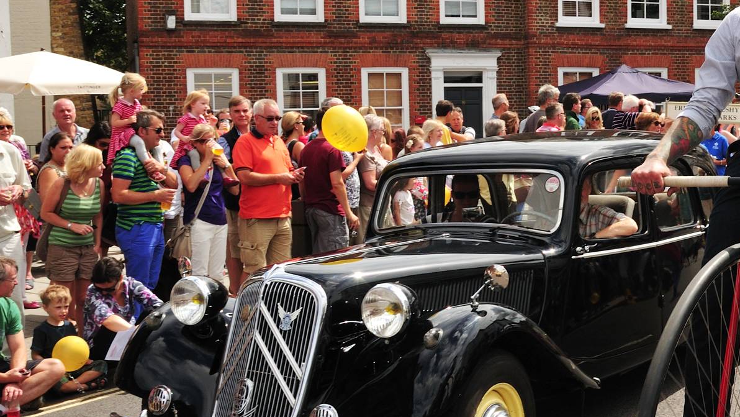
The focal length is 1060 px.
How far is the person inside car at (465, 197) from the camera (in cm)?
646.9
